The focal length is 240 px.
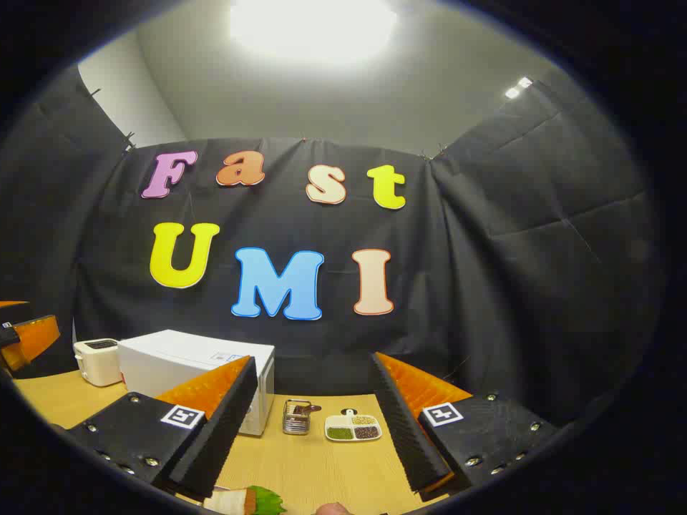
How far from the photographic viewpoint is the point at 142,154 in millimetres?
789

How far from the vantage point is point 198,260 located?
0.770 metres

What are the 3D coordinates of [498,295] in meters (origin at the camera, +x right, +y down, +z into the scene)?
(0.576, 0.148, 0.695)

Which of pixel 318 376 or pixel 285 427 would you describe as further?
pixel 318 376

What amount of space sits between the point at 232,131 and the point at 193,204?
2.085m

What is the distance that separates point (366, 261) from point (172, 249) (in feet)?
2.660

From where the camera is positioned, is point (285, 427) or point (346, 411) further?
point (346, 411)

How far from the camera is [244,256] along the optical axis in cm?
82.2

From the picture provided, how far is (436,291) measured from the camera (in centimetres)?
90.7

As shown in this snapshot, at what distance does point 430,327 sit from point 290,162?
1.034 m

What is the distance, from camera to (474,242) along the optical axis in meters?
0.842

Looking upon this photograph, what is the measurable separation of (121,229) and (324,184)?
101.8 centimetres

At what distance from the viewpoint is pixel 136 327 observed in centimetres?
62.6

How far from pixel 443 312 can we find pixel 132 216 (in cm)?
150.5

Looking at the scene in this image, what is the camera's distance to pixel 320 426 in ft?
1.590

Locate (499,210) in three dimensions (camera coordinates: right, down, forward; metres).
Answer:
(0.602, -0.201, 0.710)

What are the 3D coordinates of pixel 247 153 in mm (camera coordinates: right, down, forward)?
(-445, -577, 928)

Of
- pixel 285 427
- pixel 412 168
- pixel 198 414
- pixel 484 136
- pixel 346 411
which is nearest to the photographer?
pixel 198 414

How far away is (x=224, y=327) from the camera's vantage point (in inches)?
29.05

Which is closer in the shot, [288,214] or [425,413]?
[425,413]

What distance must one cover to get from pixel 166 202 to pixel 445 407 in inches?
45.61

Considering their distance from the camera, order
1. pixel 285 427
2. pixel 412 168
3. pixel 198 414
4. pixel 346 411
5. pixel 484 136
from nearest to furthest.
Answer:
pixel 198 414
pixel 285 427
pixel 346 411
pixel 484 136
pixel 412 168

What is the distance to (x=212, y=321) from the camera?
0.732m
